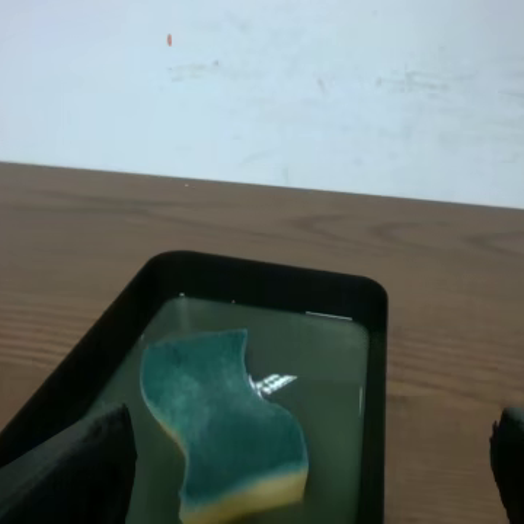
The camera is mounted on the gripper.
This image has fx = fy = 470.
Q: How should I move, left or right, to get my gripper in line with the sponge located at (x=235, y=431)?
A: Left.
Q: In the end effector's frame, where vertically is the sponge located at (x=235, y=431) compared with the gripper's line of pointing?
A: Down by 11.8 cm.
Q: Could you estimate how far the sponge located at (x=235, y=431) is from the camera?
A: Around 25.0 cm.
